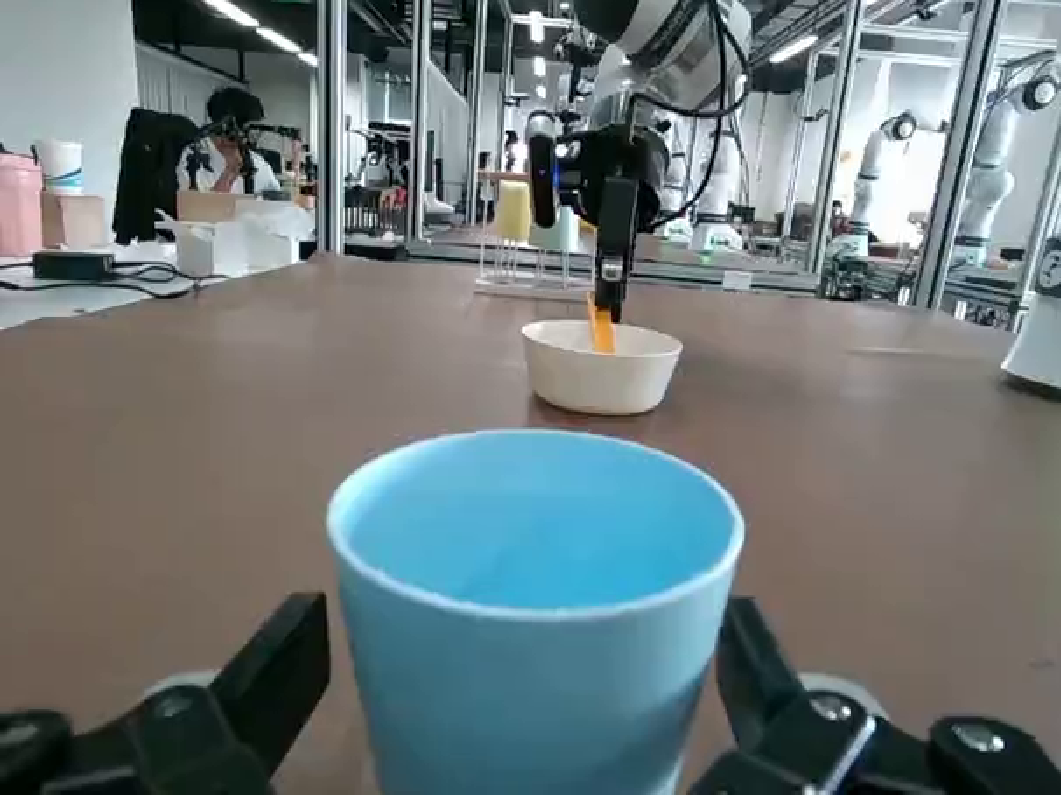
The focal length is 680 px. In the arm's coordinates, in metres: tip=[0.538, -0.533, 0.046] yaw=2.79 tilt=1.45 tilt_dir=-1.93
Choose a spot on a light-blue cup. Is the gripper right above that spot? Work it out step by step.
Light-blue cup: pixel (534, 576)
Where the gripper would land: (515, 783)
Gap right in the picture ≈ 0.001 m
Gap up in the picture ≈ 0.009 m
Picture right, in the arm's axes = (cos(yaw), sin(yaw)) = (cos(2.79), sin(2.79)) = (-0.939, 0.344)
Picture up, in the arm's axes = (-sin(yaw), cos(yaw)) = (-0.344, -0.939)
Move = gap right × picture right + gap up × picture up = 0.001 × (-0.939, 0.344) + 0.009 × (-0.344, -0.939) = (-0.004, -0.008) m
Target = tip + move = (0.538, -0.533) + (-0.004, -0.008) = (0.534, -0.541) m
Length of the move = √((-0.004)² + (-0.008)²) = 0.009 m
Lined up (within 0.02 m)? 0.009 < 0.02, so yes
